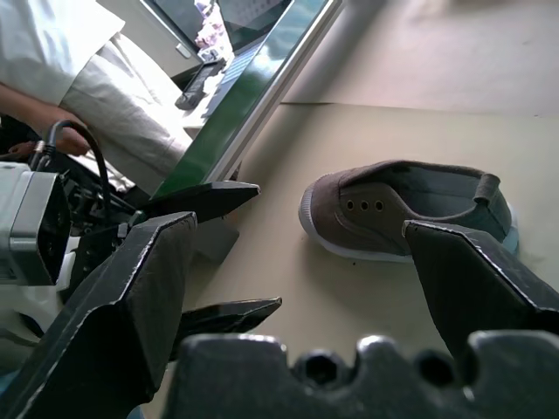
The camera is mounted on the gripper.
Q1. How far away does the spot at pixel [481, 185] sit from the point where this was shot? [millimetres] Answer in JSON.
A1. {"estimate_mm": 180}

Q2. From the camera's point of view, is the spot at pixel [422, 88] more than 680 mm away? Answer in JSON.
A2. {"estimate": false}

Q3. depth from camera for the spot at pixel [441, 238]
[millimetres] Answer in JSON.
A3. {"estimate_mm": 84}

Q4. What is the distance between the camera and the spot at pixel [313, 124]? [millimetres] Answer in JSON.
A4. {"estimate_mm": 411}

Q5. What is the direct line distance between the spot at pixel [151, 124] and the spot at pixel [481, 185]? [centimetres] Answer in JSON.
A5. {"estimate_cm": 77}

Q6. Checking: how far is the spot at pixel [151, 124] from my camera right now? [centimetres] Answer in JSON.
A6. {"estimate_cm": 81}

